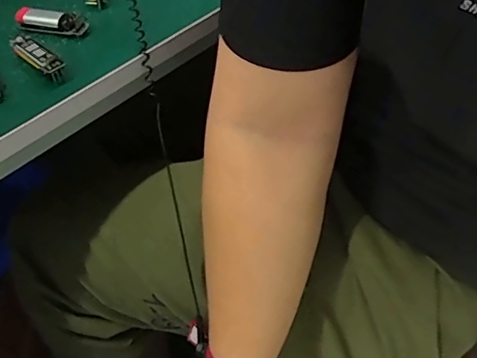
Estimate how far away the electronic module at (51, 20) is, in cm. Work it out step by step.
Edges: (14, 18), (88, 27)
True size ≈ 6.5 cm
Size in the image = √((88 - 14)² + (27 - 18)²) = 75 px
Focal length ≈ 470 px
Depth = focal length × true size / size in the image = 470 × 6.5 / 75 = 40.7 cm
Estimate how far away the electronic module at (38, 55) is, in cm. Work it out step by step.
Edges: (12, 39), (62, 74)
True size ≈ 4.9 cm
Size in the image = √((62 - 12)² + (74 - 39)²) = 61 px
Depth = focal length × true size / size in the image = 470 × 4.9 / 61 = 37.8 cm
